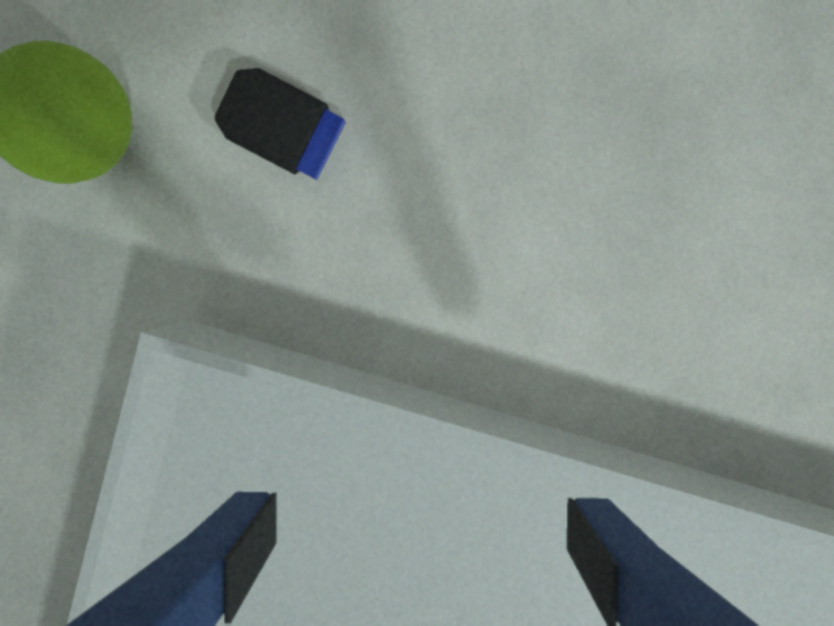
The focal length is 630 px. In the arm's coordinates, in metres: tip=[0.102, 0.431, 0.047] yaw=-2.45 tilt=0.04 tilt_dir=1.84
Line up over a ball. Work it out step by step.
Ball: pixel (60, 112)
Where the gripper would land: (425, 440)
Offset right in the image ≈ -0.106 m
Offset up in the image ≈ 0.103 m
Image right, in the arm's axes = (cos(yaw), sin(yaw)) = (cos(-2.45), sin(-2.45)) = (-0.770, -0.638)
Image up, in the arm's axes = (-sin(yaw), cos(yaw)) = (0.638, -0.770)
Move = offset right * image right + offset up * image up = -0.106 * (-0.770, -0.638) + 0.103 * (0.638, -0.770) = (0.147, -0.012) m
Goal = tip + move = (0.102, 0.431) + (0.147, -0.012) = (0.249, 0.419) m
Length of the move = sqrt(0.147^2 + (-0.012)^2) = 0.147 m
Lined up before the move (within 0.02 m)? 0.147 >= 0.02, so no
